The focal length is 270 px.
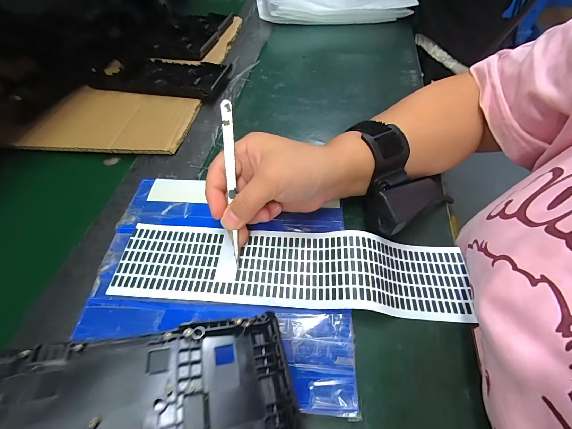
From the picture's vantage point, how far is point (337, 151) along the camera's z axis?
8.69 inches

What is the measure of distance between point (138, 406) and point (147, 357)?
0.79 inches

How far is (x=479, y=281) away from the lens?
18.7 centimetres

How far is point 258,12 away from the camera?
537 mm

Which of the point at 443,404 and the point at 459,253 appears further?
the point at 459,253

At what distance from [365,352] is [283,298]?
72 millimetres

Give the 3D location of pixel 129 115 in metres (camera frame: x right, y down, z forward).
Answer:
(-0.203, -0.128, 0.351)

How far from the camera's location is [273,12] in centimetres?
49.9

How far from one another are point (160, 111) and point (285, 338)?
31.9 centimetres

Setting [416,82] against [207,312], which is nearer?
[207,312]

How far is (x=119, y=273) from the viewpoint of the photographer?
0.220m

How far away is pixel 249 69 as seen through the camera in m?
0.422

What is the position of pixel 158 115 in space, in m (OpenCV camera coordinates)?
(-0.165, -0.128, 0.349)

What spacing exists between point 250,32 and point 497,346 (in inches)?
22.58

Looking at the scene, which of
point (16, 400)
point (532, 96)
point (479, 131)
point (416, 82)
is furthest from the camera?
point (416, 82)

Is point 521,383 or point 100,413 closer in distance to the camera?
point 100,413

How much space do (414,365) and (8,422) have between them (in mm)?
220

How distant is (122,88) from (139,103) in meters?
0.044

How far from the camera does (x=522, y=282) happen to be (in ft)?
0.525

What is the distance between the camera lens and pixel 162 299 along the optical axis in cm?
21.0

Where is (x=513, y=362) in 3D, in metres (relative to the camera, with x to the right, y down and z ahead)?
(0.122, 0.079, 0.144)

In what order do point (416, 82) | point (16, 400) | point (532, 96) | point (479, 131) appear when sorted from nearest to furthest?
point (16, 400) → point (532, 96) → point (479, 131) → point (416, 82)

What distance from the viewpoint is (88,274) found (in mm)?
231
